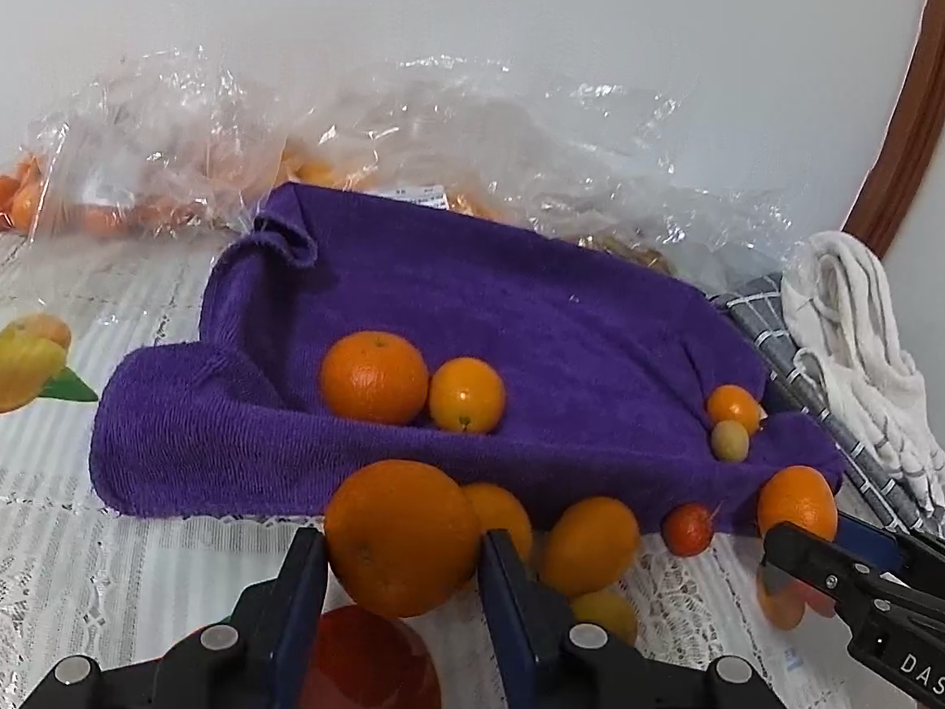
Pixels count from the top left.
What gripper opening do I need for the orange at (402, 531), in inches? approximately 1.4 in
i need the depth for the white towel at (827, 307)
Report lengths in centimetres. approximately 35.0 cm
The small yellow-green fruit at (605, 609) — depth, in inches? approximately 5.5 in
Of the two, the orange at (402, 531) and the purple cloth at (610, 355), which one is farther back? the purple cloth
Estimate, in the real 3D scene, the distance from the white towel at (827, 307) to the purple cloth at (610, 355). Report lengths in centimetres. approximately 30.1 cm
